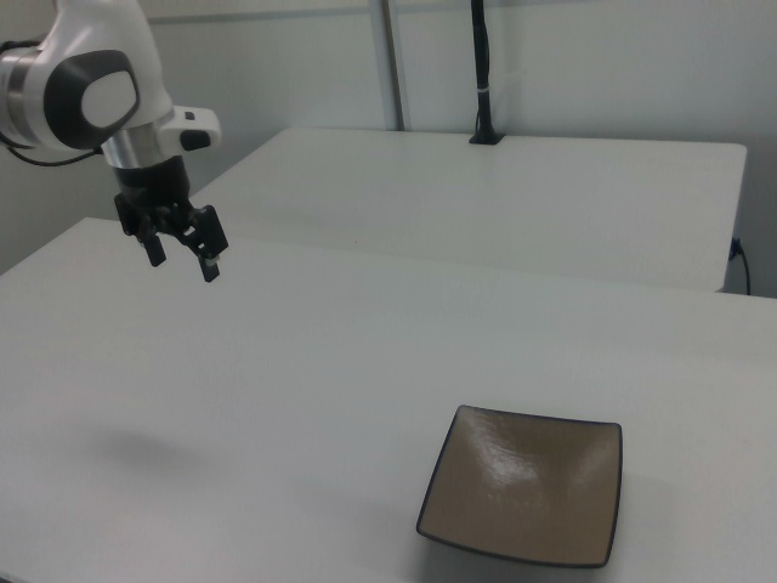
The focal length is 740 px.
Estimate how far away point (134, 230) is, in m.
0.946
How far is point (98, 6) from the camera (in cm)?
72.0
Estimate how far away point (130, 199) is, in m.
0.861
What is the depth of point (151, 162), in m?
0.818
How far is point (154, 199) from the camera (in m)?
0.850
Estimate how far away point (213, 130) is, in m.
0.830
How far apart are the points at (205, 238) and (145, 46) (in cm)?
22.3
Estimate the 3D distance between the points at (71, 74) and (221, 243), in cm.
27.2
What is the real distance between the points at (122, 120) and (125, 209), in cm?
20.1
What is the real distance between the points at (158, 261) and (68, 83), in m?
0.326
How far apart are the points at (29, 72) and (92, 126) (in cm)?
7.1
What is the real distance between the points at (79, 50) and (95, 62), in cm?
1.8
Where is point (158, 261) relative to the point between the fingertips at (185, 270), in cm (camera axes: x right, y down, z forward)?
-3.9, -1.2, 1.5
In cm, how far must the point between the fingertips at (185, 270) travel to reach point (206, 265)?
5.7
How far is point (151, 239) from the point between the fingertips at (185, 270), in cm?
5.8
